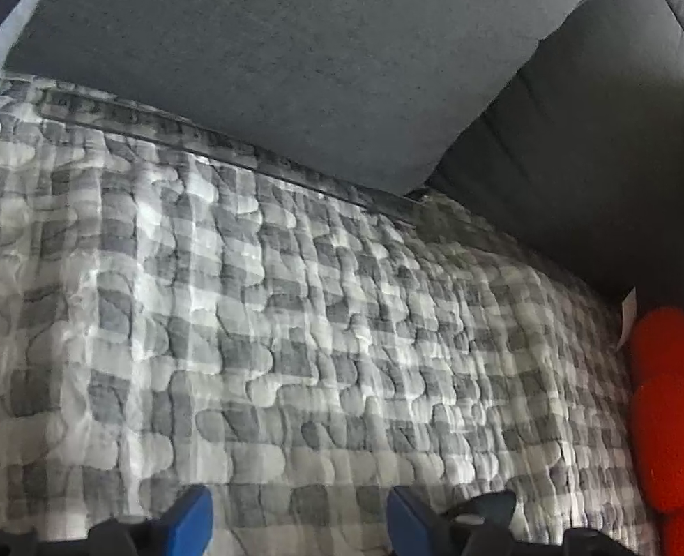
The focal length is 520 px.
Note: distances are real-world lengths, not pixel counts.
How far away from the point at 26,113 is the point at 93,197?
0.075 m

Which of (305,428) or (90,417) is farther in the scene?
(305,428)

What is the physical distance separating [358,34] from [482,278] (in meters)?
0.201

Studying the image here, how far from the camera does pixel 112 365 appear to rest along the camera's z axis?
17.5 cm

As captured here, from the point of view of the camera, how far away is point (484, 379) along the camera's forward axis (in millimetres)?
330

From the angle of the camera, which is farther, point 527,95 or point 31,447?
point 527,95

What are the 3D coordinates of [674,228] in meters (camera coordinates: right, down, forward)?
(0.357, -0.069, 0.479)

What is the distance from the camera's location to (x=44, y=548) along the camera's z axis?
76mm

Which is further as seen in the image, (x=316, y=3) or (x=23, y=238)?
(x=316, y=3)

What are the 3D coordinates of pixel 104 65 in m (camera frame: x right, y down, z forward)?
(-0.119, -0.116, 0.237)

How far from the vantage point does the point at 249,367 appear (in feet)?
0.741

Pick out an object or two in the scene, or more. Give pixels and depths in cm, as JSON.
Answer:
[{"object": "sofa", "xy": [339, 22], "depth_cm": 26.2}]

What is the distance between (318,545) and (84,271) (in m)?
0.146

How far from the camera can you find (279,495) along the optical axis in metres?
0.198

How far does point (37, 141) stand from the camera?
22.0 centimetres

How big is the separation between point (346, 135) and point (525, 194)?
207mm

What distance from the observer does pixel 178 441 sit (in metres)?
0.184

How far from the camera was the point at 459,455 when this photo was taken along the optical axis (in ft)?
0.913
